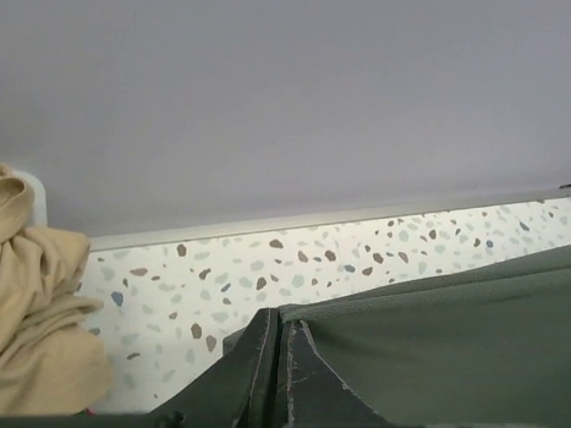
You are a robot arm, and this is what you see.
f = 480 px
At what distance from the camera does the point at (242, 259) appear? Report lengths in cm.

Approx. 64.2cm

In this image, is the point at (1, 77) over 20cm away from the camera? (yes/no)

Yes

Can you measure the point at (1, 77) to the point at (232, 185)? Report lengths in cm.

Approx. 28.1cm

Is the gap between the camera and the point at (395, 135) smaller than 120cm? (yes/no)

Yes

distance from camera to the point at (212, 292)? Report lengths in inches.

Approx. 23.7in

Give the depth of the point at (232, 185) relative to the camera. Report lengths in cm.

Approx. 64.2cm

